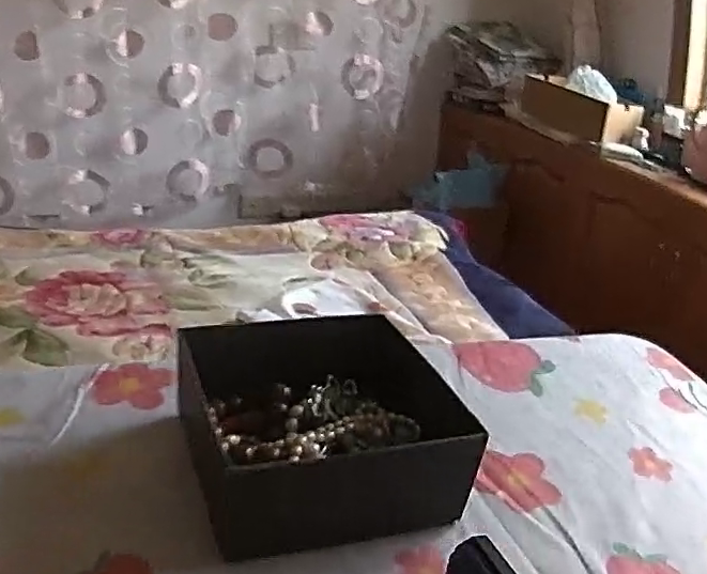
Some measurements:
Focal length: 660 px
Q1. Please give distance of the spot at (529, 127) from the spot at (542, 110).
A) 4.7 cm B) 15.7 cm C) 10.5 cm D) 7.0 cm
A1. D)

Q2. Which one is more in the foreground, the spot at (529, 127) or the spot at (195, 508)?
A) the spot at (195, 508) B) the spot at (529, 127)
A2. A)

Q3. How far is the spot at (106, 329) from where the picture was taken?
A) 98.4 cm B) 63.1 cm C) 40.5 cm
A3. A)

